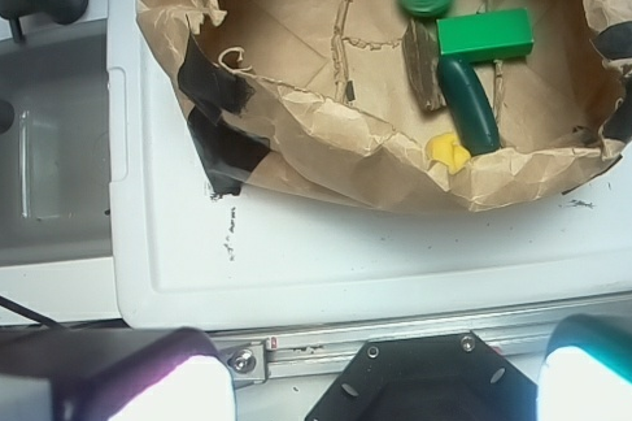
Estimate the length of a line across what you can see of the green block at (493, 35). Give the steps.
True size ~ 6.1 cm
Opposite edges: (439, 44), (532, 30)
Size in pixels = sqrt((532 - 439)**2 + (44 - 30)**2) = 94 px
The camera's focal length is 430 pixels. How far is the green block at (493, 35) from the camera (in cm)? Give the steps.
Depth = focal length * true size / size in pixels = 430 * 6.1 / 94 = 27.9 cm
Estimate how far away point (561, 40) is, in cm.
28.3
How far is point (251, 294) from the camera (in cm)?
28.4
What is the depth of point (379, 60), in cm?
29.3
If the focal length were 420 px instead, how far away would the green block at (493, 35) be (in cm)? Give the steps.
Depth = focal length * true size / size in pixels = 420 * 6.1 / 94 = 27.3 cm
